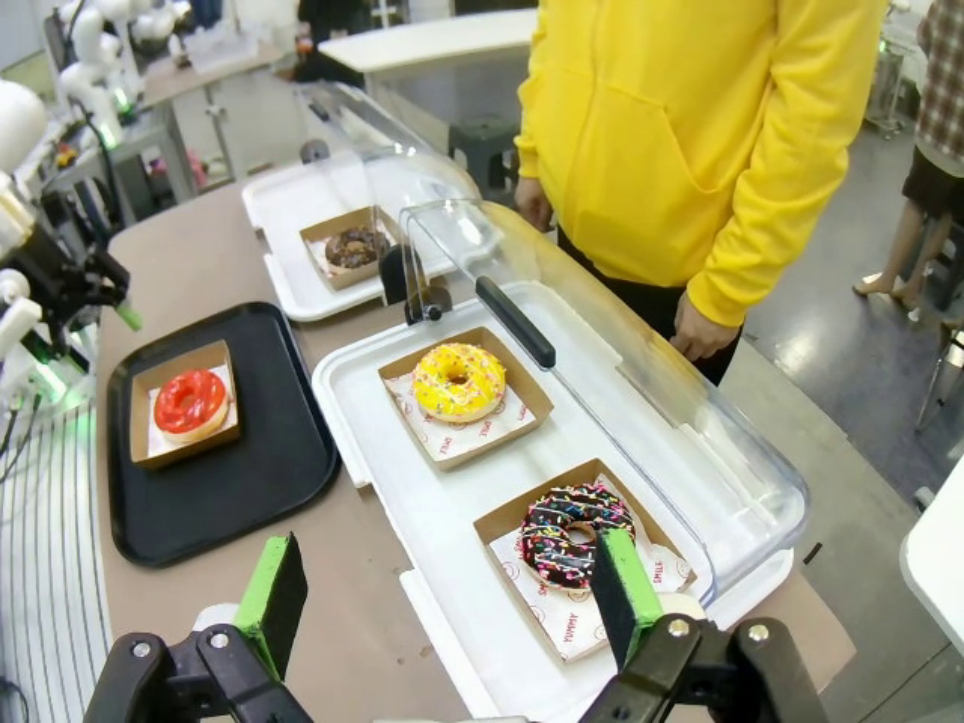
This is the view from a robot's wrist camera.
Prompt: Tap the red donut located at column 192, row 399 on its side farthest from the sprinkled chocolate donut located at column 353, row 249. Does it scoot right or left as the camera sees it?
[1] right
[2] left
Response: [1] right

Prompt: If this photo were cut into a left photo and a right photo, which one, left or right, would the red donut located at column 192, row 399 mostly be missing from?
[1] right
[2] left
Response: [1] right

